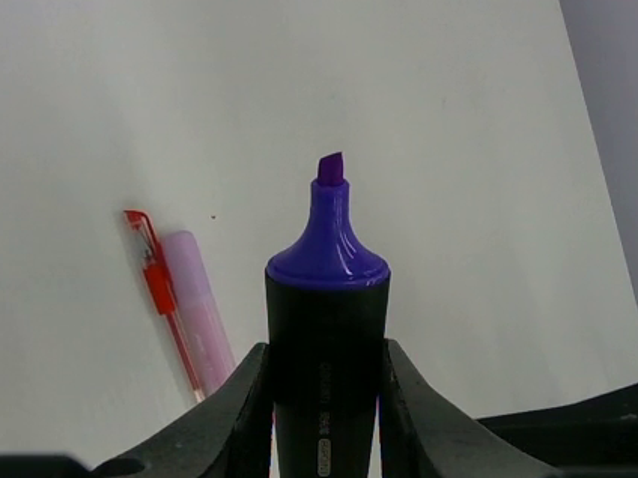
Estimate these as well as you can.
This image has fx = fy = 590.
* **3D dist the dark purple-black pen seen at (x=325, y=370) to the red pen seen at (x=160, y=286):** 0.240 meters.
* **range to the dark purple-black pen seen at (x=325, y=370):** 0.134 meters.
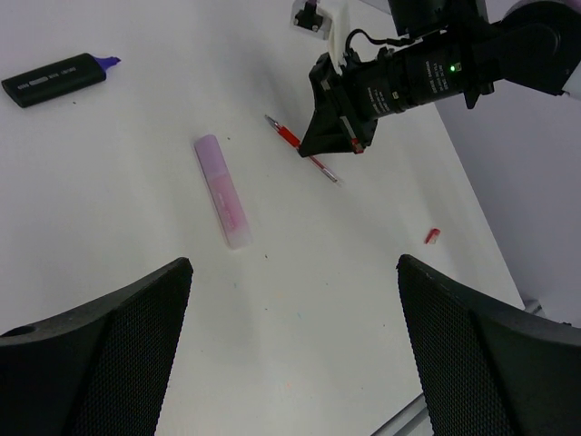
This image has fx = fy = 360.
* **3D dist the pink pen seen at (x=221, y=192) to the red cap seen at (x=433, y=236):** 0.377 meters.
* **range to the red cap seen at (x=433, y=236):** 0.574 meters.
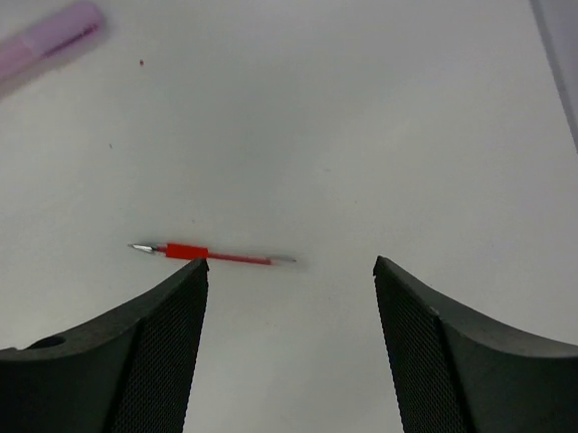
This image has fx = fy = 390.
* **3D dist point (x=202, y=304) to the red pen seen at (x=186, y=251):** 0.149 meters.
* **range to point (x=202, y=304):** 0.143 meters.
